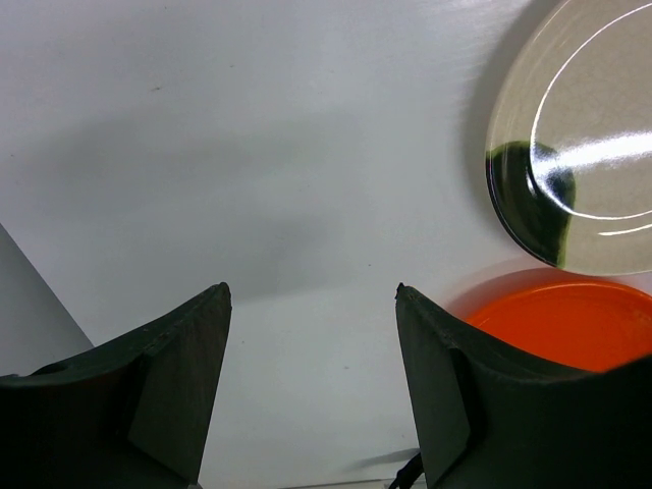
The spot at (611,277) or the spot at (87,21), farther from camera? The spot at (611,277).
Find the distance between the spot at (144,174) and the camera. Roughly 8.3 in.
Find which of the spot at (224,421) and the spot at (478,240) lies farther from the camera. The spot at (224,421).
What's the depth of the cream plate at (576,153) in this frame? Roughly 7.5 in.
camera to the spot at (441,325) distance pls Roughly 4.0 in.
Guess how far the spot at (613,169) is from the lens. Roughly 7.6 in.
